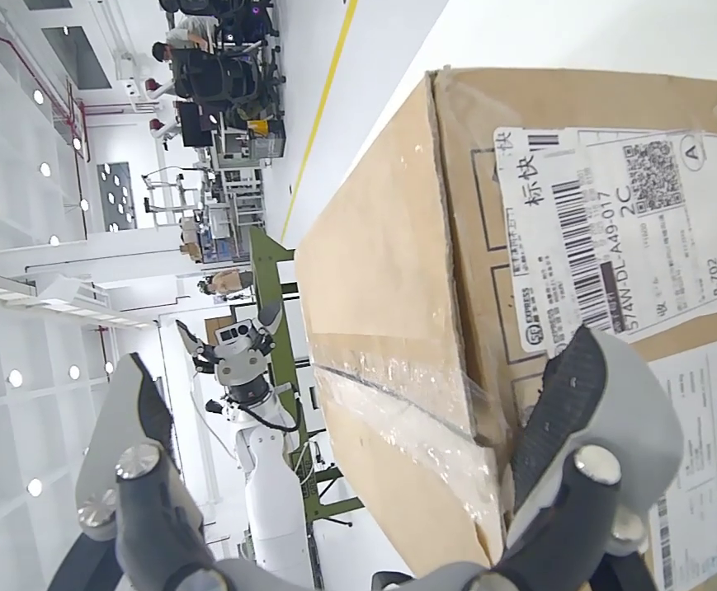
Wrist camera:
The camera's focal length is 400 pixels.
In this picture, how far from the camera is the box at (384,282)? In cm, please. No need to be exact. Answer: 18 cm
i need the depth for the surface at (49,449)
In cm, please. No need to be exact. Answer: 521 cm
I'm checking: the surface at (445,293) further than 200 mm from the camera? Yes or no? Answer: No
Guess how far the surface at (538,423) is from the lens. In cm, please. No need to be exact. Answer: 8 cm
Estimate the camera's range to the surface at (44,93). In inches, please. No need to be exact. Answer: 233 in
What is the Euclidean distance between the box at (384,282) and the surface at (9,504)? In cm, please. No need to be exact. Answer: 627 cm
